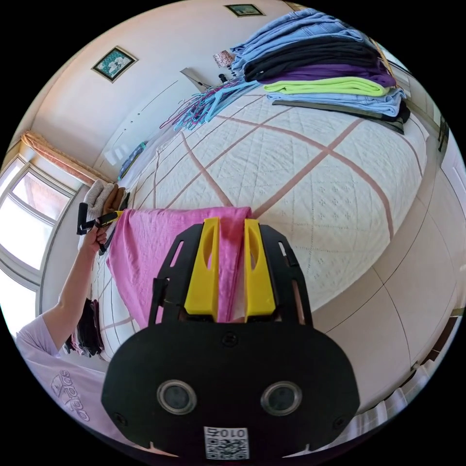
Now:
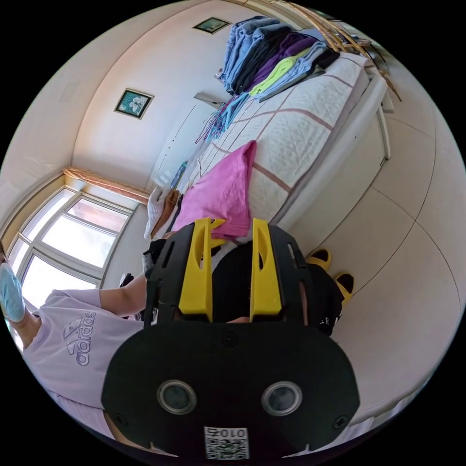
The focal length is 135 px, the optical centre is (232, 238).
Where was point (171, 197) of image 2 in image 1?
[113, 197]
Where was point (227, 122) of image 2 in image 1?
[211, 112]
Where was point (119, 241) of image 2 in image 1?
[57, 232]
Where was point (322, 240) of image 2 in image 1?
hidden
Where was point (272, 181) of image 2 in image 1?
hidden
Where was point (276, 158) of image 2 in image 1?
[313, 274]
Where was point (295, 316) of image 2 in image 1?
on the gripper
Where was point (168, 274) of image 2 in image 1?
on the gripper
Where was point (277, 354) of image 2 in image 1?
on the gripper
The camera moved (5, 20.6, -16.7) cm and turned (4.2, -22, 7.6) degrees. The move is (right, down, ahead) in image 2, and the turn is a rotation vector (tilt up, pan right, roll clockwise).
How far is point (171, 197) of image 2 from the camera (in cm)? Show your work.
Match in image 1: (113, 197)
Lens distortion: too large to triangulate
Estimated depth ~ 86.4 cm
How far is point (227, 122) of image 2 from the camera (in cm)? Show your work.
Match in image 1: (211, 112)
Lens distortion: too large to triangulate
Estimated depth ~ 67.6 cm
